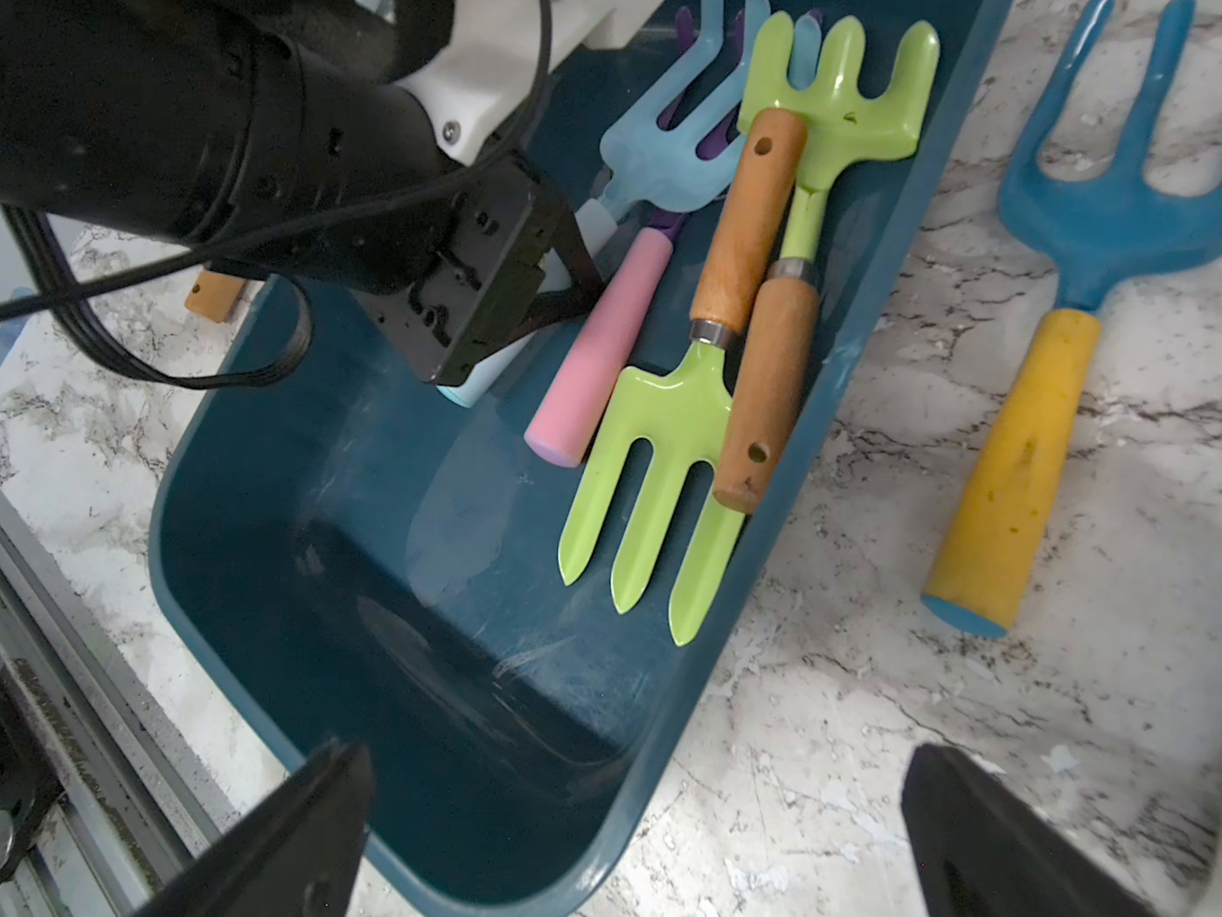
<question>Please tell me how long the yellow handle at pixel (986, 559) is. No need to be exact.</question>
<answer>roughly 10 centimetres</answer>
